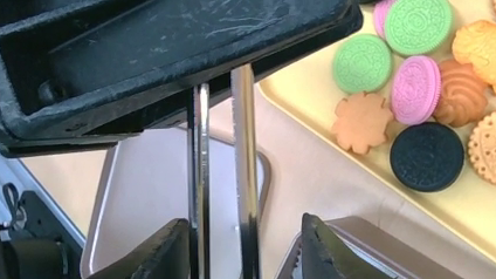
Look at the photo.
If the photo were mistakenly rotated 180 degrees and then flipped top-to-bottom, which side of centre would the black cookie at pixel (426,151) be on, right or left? left
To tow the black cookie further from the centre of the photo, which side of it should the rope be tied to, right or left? right
